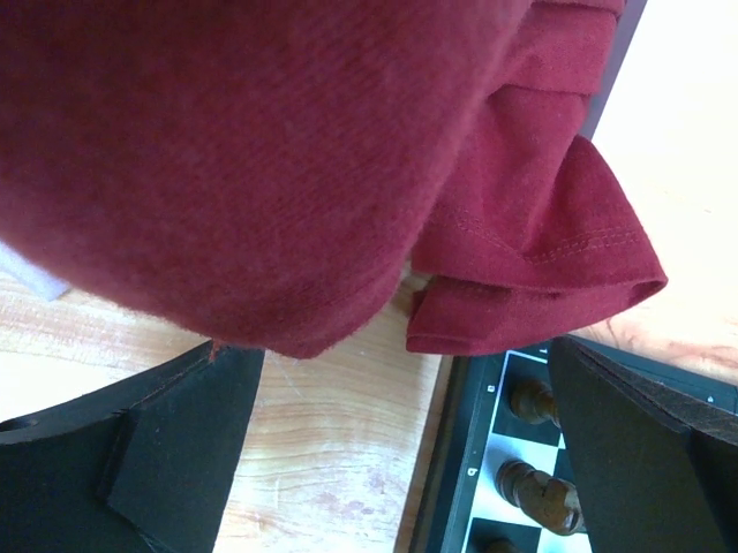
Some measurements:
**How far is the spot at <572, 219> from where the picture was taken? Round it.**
18 centimetres

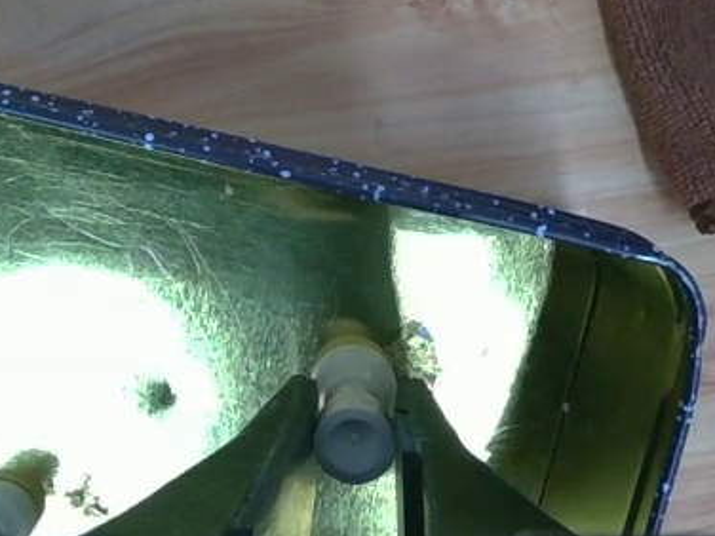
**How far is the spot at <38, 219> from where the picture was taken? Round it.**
16 centimetres

